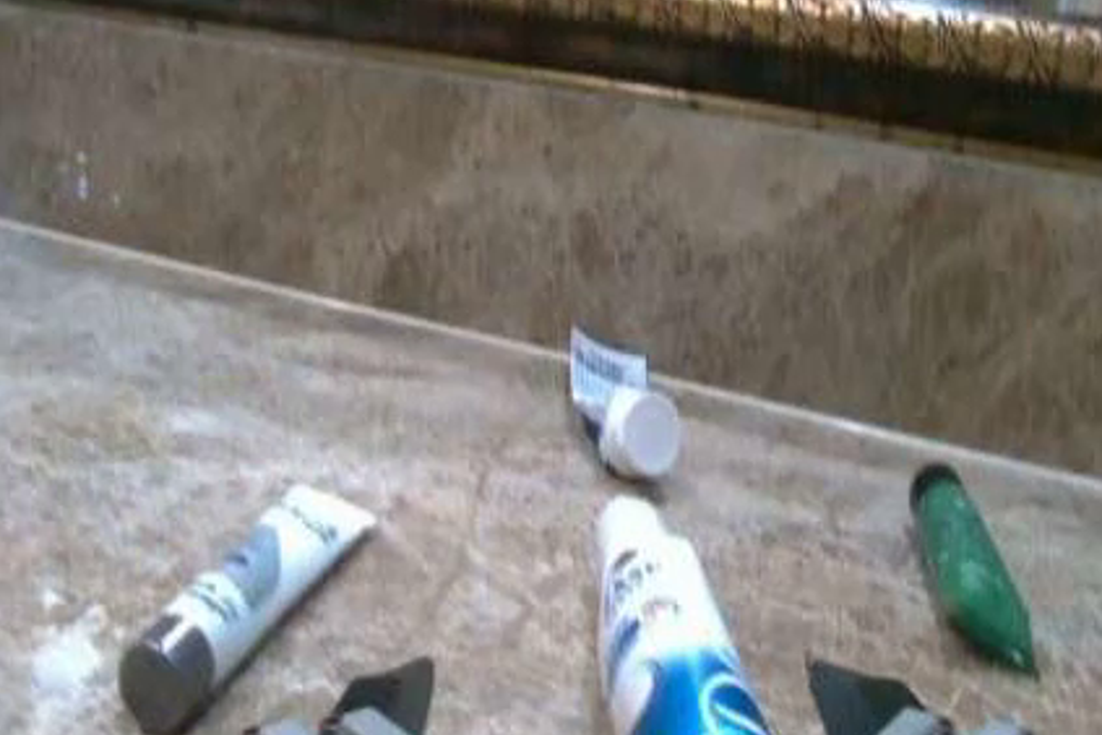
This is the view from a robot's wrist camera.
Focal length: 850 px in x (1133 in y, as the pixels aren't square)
What's the depth of the green tube in this frame?
=> About 32.0 cm.
how long is the green tube
=> About 9.5 cm.
Check whether the width of the green tube is under 1.7 cm. (Y/N)
=> N.
